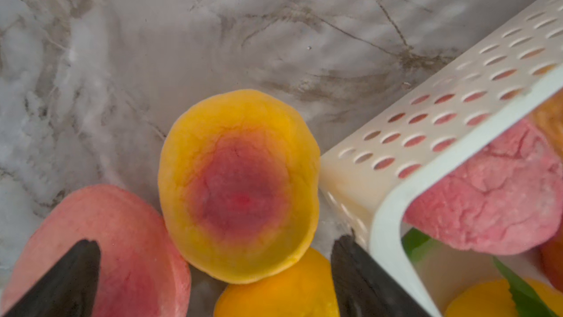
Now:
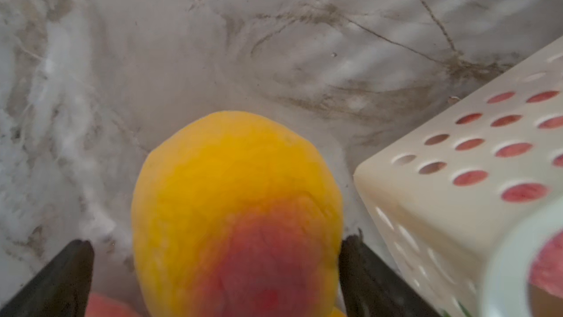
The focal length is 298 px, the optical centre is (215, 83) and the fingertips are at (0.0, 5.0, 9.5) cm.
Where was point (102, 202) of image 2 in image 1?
[116, 169]
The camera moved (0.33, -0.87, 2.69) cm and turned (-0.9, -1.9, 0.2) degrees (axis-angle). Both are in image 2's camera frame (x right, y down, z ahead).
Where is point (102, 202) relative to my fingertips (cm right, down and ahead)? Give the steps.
In image 1: (116, 169)
Lens distortion: small
Corrected for the turn = (116, 169) rotated by (0.9, 1.9, -0.2) degrees = (128, 163)
Disparity in y = 163 - 202 = -39 px
Pixels from centre = 163 - 83 = 80 px
Depth = (focal length · move down - pixels from centre · move ahead) / disparity = (298 · (-0.87) - 80 · 2.69) / (-39) = (-259.26 - 215.2) / (-39) = -474.46 / (-39) = 12.2 cm
Right of the camera ≈ -4.6 cm
Down from the camera ≈ 4.5 cm
Offset = (right, down, depth) - fingertips = (-4.6, 4.5, 12.2) - (0.0, 5.0, 9.5) = (-4.6, -0.5, 2.7) cm
Between the fingers? no
